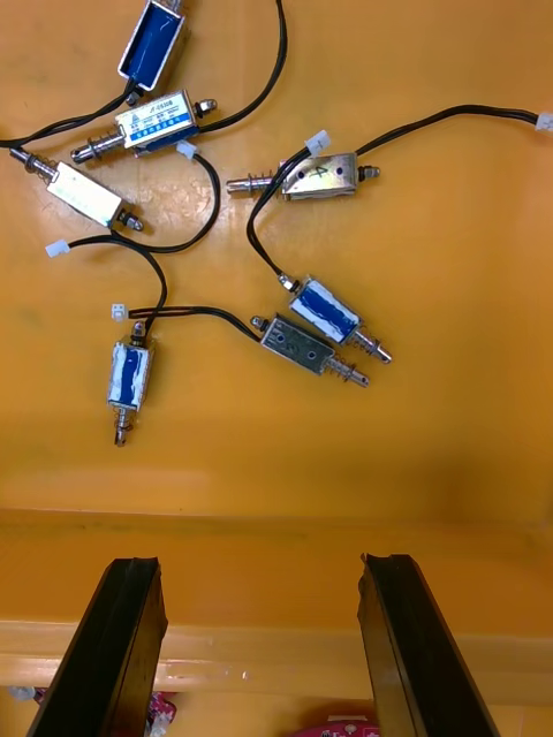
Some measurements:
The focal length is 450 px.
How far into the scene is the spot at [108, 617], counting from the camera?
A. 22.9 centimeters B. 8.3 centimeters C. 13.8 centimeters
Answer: B. 8.3 centimeters
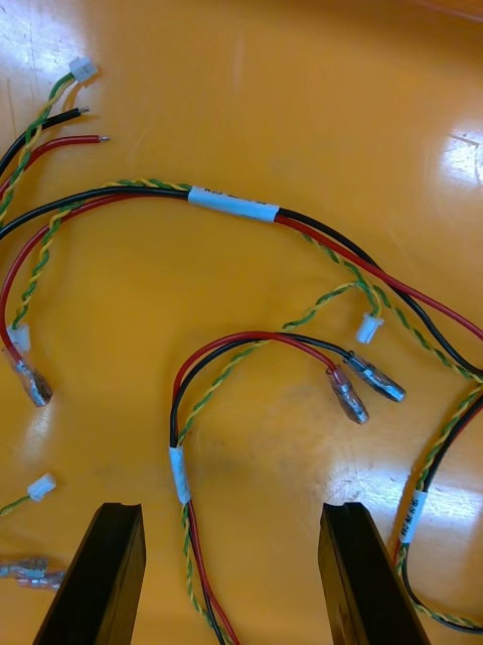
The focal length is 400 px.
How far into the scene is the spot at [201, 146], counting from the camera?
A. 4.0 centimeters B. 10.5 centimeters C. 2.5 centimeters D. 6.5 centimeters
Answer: B. 10.5 centimeters
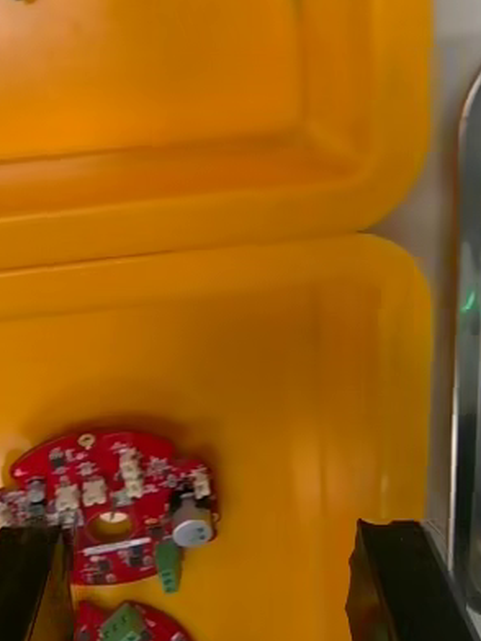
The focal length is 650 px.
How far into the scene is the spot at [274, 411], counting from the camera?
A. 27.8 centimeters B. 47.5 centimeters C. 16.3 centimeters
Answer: A. 27.8 centimeters
